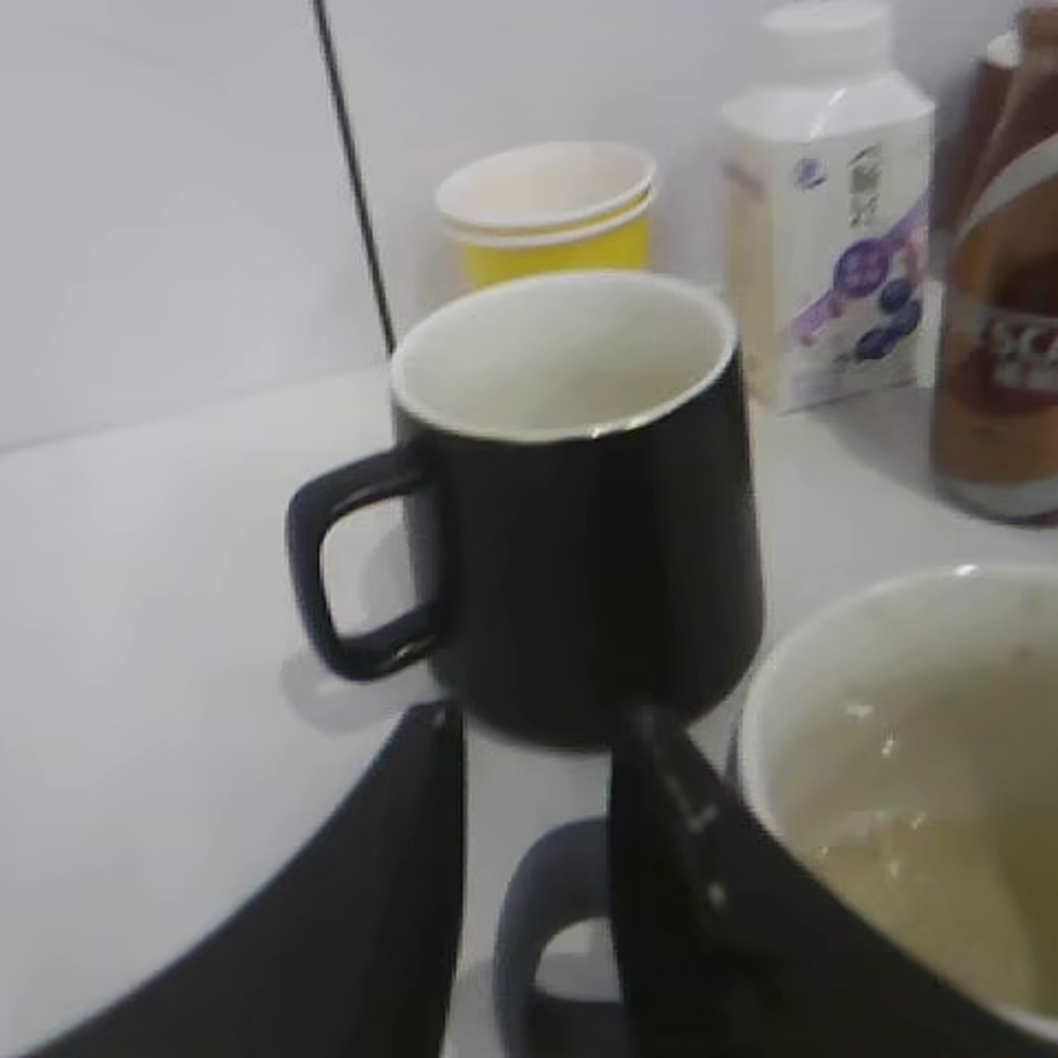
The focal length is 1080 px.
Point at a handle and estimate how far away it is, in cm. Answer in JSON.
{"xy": [395, 472], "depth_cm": 23.7}
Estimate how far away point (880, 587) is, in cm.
17.3
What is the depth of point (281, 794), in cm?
25.7
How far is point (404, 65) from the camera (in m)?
0.397
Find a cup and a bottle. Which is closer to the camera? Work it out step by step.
Cup: pixel (567, 463), depth ≈ 21.8 cm
Bottle: pixel (832, 137), depth ≈ 33.3 cm
Depths: 21.8 < 33.3
Closer to the camera: cup
